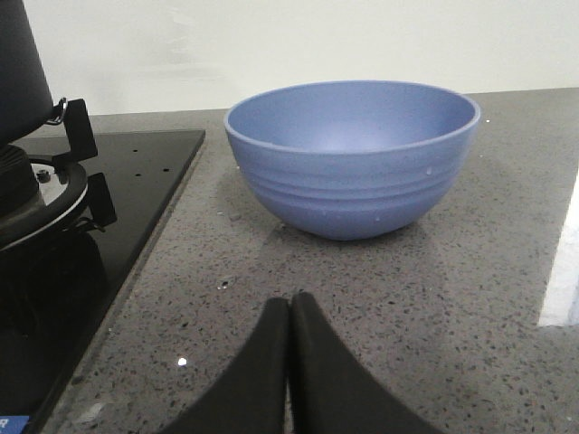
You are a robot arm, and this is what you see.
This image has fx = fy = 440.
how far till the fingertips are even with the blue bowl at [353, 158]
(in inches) 3.9in
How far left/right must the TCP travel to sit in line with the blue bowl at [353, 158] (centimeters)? right: 2.8cm
